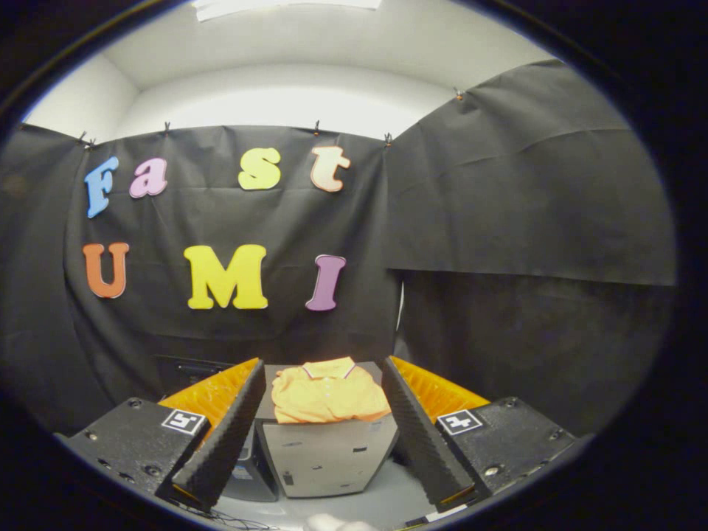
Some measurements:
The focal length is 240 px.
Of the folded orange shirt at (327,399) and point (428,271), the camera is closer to the folded orange shirt at (327,399).
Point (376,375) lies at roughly 64.6 cm from the camera.
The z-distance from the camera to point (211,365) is 57.6 cm.
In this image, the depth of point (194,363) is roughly 56.5 cm.
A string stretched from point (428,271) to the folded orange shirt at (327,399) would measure 67.1 cm.
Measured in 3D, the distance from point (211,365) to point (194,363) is 6.5 cm.
